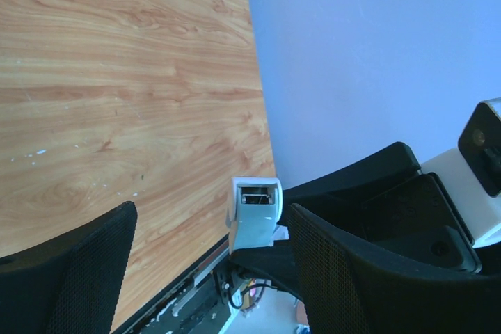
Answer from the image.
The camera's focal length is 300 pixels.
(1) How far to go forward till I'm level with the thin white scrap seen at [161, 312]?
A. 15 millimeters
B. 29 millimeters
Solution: B. 29 millimeters
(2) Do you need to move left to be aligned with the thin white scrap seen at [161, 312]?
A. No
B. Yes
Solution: B. Yes
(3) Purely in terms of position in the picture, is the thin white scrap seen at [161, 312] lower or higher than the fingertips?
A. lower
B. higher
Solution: A. lower
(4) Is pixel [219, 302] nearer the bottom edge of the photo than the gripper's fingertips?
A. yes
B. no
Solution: A. yes
